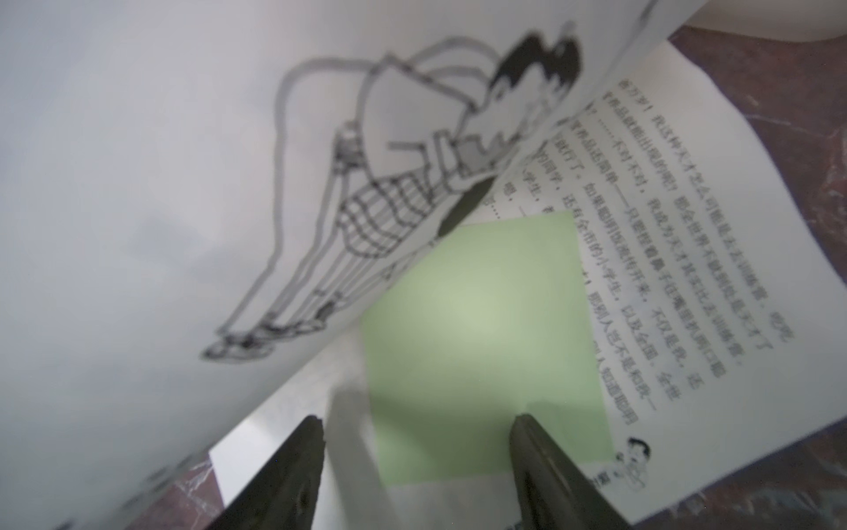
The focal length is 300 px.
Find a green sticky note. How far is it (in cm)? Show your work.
Location: (477, 332)
Opposite edges: (366, 362), (591, 335)
Span in the image = √((591 - 366)² + (362 - 335)²) = 227 px
Physical span ≈ 7.5 cm
Distance from the camera = focal length × physical span / span in the image = 300 × 7.5 / 227 = 9.9 cm
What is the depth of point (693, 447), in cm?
9.4
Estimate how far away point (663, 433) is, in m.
0.094
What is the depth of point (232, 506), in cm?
6.2
